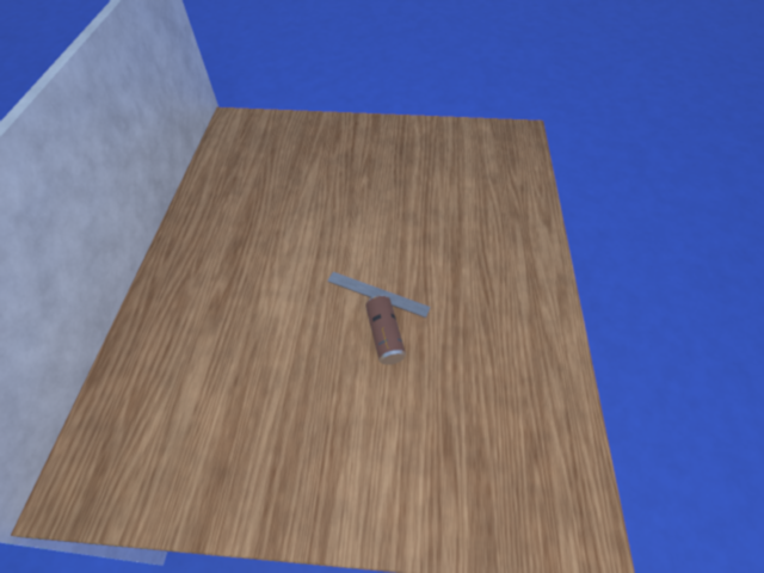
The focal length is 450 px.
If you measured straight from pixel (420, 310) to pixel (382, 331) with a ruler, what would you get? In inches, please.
4.7

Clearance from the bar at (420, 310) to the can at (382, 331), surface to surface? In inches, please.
0.4

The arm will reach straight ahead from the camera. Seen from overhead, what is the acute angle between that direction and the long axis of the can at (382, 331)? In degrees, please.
12

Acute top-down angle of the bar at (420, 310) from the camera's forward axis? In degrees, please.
65

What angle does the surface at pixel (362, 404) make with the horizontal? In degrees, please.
0

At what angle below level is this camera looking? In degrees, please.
55

